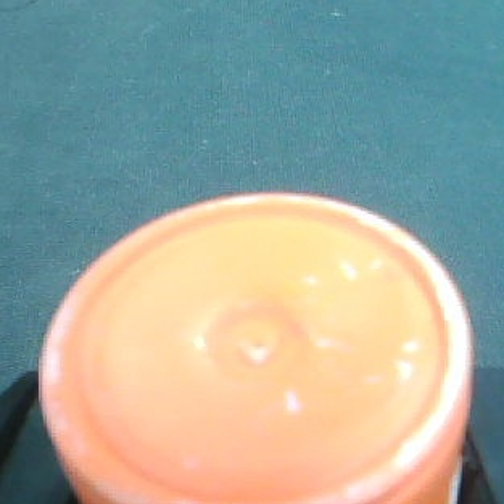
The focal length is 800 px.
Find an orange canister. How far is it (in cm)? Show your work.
Pixel: (256, 366)
Opposite edges: (42, 404), (467, 404)
Size in pixels = 467 − 42 = 425 px
Physical size ≈ 4.4 cm
Distance = focal length × physical size ÷ size in pixels = 800 × 4.4 ÷ 425 = 8.3 cm
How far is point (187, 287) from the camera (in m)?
0.095
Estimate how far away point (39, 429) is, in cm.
9.6
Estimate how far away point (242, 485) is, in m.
0.077
